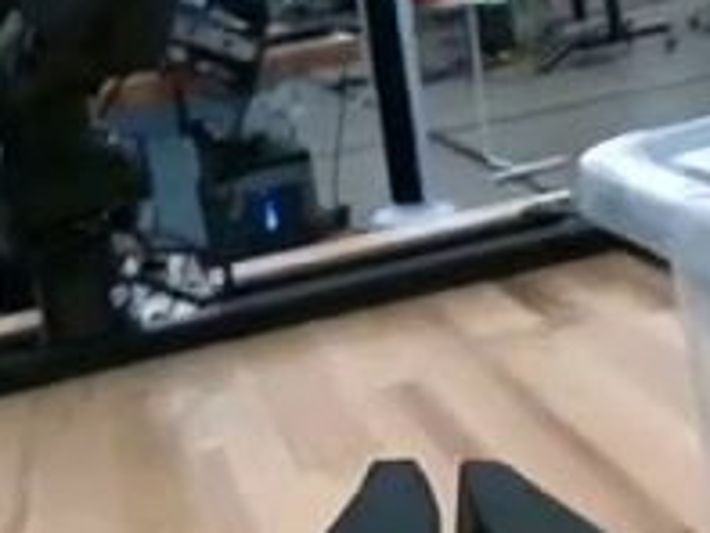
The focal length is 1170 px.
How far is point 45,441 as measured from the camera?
2.121ft

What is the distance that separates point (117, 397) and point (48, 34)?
0.724 feet

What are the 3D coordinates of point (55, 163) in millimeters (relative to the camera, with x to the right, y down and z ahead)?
(-180, -61, 703)

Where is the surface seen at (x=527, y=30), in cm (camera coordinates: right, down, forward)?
(72.7, -98.9, 500.6)

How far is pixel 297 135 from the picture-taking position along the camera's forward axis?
2.857 m

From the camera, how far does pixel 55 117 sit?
694 millimetres

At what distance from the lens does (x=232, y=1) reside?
2.049 feet

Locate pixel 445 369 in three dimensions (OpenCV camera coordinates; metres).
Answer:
(0.050, 0.058, 0.650)

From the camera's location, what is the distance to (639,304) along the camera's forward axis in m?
0.697

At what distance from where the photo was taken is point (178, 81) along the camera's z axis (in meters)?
0.609

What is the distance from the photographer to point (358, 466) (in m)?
0.549

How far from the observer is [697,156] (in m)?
0.360

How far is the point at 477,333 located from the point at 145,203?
23.0 cm

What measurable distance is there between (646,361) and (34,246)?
1.231 feet

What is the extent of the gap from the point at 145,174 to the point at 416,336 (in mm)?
202

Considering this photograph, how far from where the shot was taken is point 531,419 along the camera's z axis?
0.569 metres

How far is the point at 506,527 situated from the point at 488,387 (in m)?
0.534
